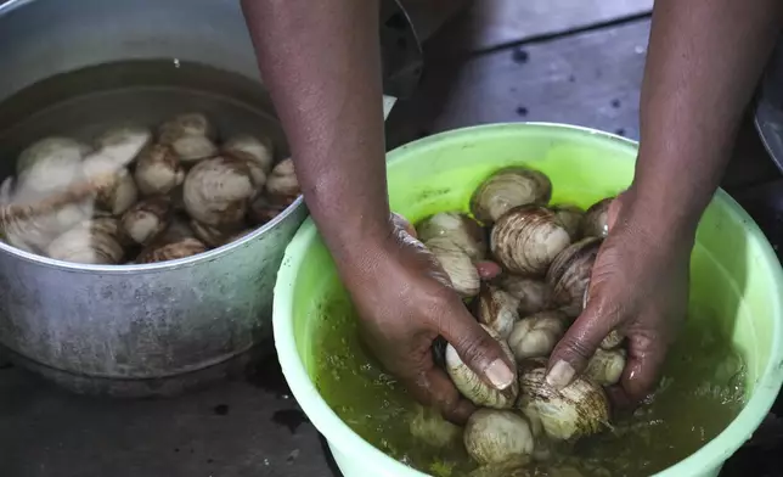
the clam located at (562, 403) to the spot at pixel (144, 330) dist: 12.8 inches
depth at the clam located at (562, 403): 43.1 inches
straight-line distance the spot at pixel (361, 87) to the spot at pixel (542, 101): 19.3 inches
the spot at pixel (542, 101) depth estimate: 58.4 inches
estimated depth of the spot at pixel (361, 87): 40.3 inches
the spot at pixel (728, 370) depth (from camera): 44.9 inches
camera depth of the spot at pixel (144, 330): 45.8 inches
